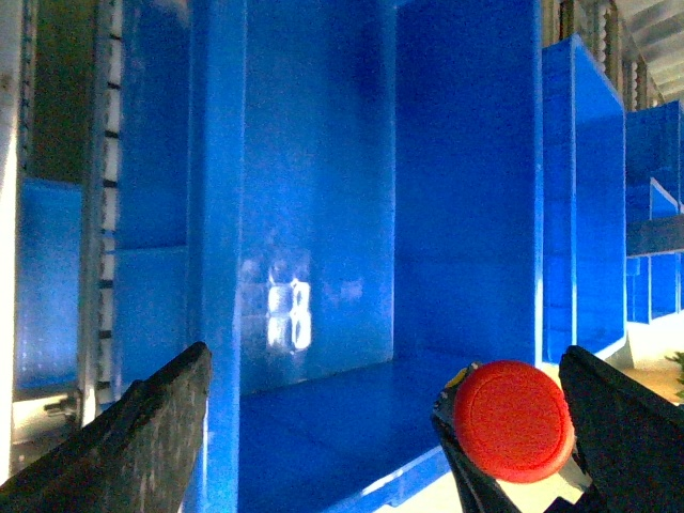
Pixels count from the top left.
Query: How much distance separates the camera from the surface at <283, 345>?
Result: 0.393 metres
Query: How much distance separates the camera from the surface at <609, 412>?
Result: 0.083 metres
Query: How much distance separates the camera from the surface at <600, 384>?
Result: 0.086 metres
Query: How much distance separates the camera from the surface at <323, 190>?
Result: 0.434 metres
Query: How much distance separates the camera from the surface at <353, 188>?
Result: 0.460 metres
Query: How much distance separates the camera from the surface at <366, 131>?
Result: 0.475 metres
